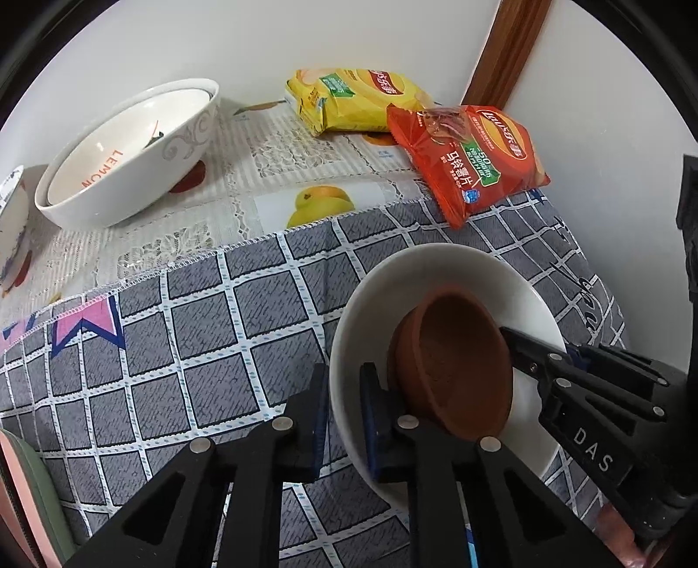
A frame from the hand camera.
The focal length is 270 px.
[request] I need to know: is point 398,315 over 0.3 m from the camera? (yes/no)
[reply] No.
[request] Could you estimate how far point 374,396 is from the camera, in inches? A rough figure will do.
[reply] 4 in.
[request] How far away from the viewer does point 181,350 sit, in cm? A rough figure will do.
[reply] 13 cm.
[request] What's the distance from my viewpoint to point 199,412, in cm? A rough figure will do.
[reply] 12 cm.
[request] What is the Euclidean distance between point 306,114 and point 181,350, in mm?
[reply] 237 mm.
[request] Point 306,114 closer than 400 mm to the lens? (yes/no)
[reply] Yes.
